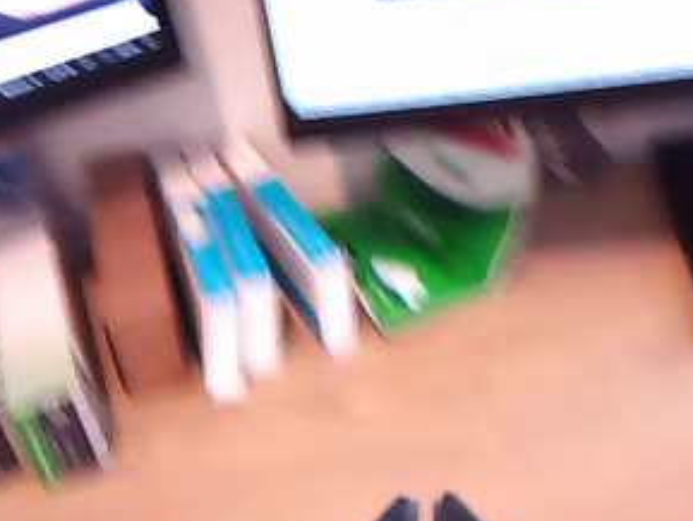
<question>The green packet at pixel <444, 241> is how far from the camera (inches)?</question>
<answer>22.0in from the camera.</answer>
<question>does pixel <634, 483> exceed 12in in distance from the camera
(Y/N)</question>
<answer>Y</answer>
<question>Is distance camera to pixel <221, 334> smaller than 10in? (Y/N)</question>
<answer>N</answer>
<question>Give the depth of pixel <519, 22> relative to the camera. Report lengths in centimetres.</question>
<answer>43.7cm or so.</answer>
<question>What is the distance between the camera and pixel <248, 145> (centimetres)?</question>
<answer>Maybe 59.6cm.</answer>
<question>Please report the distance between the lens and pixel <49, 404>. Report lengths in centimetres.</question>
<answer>That's 44.9cm.</answer>
